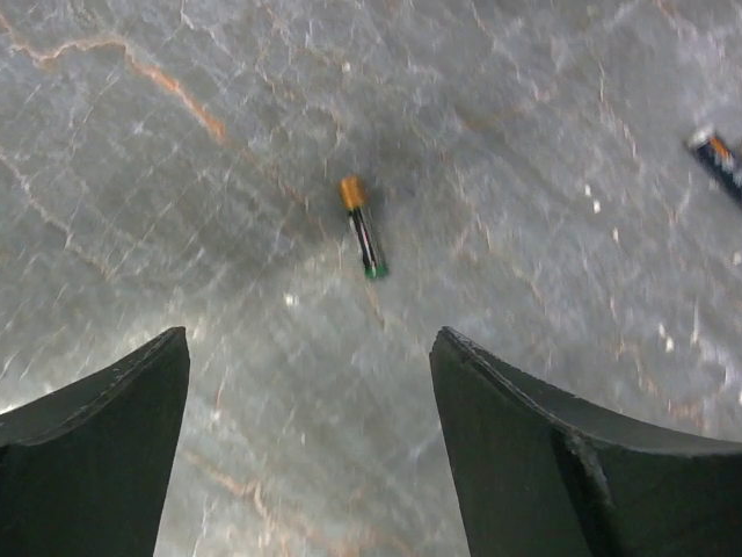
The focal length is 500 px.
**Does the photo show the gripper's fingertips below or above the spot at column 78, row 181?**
In the photo, the gripper's fingertips are below the spot at column 78, row 181.

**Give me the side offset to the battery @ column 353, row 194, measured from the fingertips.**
Estimate: 2 cm right.

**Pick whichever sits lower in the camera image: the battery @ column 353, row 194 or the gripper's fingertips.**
In the camera image, the gripper's fingertips appear lower than the battery @ column 353, row 194.

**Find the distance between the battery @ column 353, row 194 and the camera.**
The depth is 21 cm.

